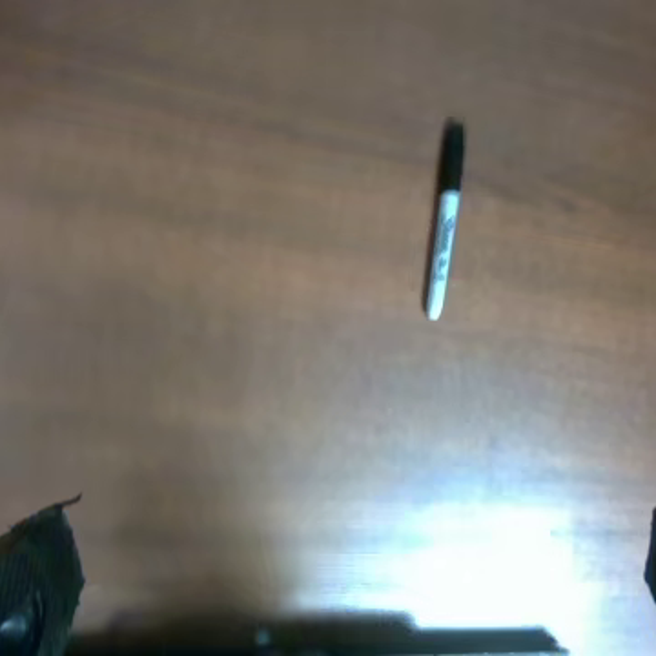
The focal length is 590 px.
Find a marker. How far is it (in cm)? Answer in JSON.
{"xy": [454, 130], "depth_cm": 41.9}
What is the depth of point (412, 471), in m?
0.411
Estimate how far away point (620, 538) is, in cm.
45.5
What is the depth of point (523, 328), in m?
0.433
